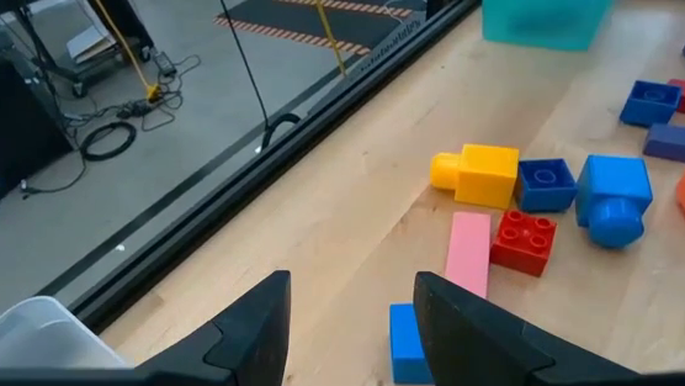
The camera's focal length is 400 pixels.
From the camera's view, to sweep the pink bar away from the gripper, do you sweep to the right?

yes

Would the pink bar be on the left or right hand side of a person facing the camera head-on?

left

After a 180-degree roll of the camera about its lens axis, is the blue block seen at [408, 345] pictured to the left or right of the small red block seen at [522, 241]?

right

Would a left-to-right scan of this photo reach the blue block seen at [408, 345] before the small red block seen at [522, 241]?

yes

